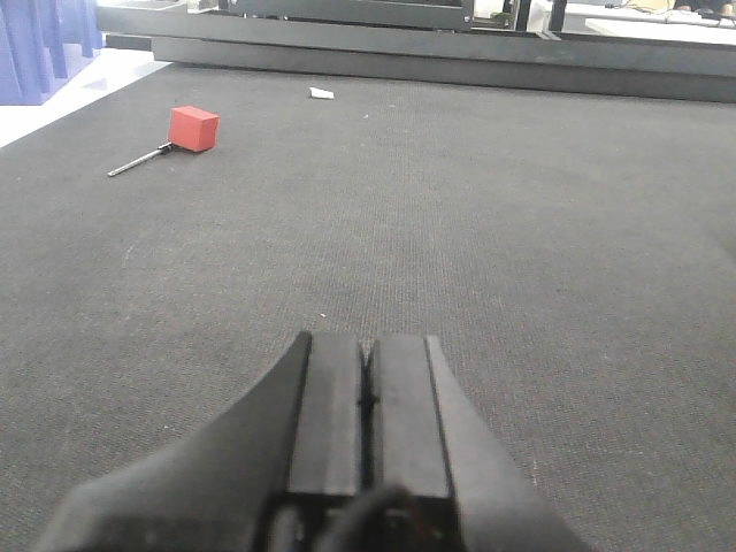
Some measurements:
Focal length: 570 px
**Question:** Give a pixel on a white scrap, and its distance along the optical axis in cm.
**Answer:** (321, 94), 84.6 centimeters

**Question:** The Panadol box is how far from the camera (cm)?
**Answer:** Not in view.

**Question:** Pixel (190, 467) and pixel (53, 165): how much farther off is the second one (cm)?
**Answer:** 49.0

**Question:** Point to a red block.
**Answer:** (194, 128)

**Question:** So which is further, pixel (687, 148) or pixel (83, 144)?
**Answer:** pixel (687, 148)

